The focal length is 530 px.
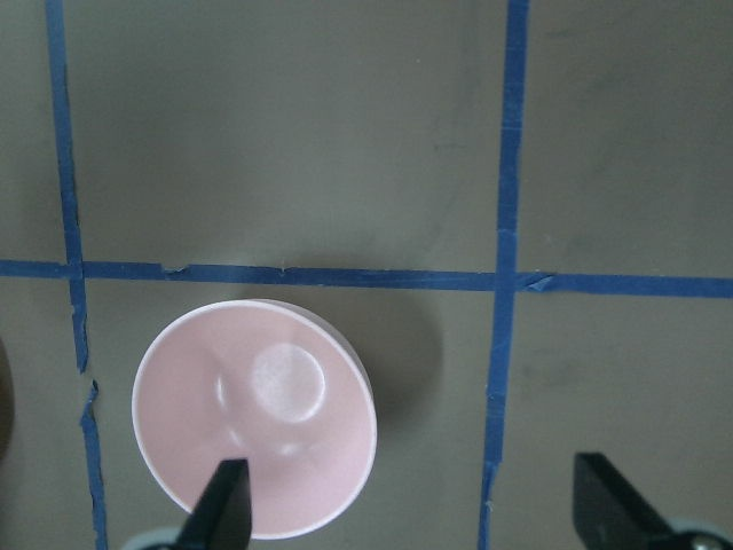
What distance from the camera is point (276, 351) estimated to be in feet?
0.954

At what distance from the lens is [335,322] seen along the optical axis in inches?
11.46

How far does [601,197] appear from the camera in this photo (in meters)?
0.257

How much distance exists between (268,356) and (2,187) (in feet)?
0.604

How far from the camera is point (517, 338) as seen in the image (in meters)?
0.276

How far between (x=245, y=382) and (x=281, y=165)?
0.120 metres

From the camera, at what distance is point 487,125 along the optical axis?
0.259 metres

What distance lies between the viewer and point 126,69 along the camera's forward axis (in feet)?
0.926

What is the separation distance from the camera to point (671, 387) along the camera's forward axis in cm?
26.9

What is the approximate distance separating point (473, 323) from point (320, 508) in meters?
0.119

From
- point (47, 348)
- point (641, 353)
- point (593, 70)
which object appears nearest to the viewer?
point (593, 70)

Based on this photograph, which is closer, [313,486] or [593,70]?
[593,70]

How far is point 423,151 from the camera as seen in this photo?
0.266m

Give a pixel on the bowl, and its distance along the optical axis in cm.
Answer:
[254, 418], 29.7 cm

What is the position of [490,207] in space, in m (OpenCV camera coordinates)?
(0.061, -0.035, 0.266)

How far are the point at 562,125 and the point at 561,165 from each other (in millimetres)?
19

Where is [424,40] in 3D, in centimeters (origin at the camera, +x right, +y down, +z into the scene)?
(2.7, -11.4, 25.7)

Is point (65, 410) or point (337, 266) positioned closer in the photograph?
point (337, 266)
